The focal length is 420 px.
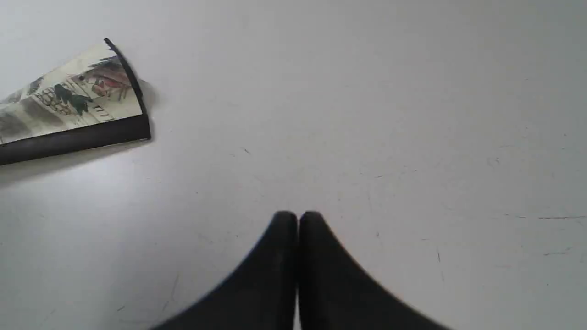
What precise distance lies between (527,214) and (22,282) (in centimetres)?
42.1

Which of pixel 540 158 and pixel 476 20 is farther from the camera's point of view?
pixel 476 20

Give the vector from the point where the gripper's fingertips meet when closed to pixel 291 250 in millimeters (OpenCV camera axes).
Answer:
(-1, -5, -28)

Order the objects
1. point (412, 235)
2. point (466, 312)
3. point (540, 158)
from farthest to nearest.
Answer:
point (540, 158) → point (412, 235) → point (466, 312)

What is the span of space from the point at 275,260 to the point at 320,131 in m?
0.325

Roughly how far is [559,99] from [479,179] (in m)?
0.133

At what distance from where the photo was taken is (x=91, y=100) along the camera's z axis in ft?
1.399

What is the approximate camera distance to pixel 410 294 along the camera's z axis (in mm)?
325

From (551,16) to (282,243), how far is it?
51.5 cm

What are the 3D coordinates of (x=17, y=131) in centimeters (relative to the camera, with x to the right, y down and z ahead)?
(-26.6, -0.9, 39.8)

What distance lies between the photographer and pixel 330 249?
3.61 inches

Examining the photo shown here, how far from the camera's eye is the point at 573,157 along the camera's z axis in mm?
384

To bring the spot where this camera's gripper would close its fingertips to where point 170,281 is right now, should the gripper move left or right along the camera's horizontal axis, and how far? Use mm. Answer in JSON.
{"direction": "left", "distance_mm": 103}

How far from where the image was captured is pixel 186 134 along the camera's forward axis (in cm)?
41.1

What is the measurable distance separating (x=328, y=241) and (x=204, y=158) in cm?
31.5

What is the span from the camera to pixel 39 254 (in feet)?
1.155

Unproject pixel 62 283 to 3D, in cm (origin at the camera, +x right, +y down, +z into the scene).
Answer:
(-19.1, 11.5, 33.9)

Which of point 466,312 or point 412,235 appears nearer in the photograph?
point 466,312

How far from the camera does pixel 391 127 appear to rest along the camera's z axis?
408 mm

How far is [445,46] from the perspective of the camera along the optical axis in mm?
462

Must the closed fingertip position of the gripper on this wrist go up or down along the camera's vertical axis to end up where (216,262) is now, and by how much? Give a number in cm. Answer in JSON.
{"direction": "down", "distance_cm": 7.0}

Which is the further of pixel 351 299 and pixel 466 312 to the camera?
pixel 466 312

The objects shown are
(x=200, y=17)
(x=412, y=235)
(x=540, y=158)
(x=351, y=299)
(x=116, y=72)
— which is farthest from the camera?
(x=200, y=17)

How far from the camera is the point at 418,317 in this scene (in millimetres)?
65

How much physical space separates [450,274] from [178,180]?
0.808ft

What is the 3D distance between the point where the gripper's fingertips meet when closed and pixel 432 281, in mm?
247

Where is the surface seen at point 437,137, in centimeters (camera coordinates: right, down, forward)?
(13.4, -0.3, 40.0)
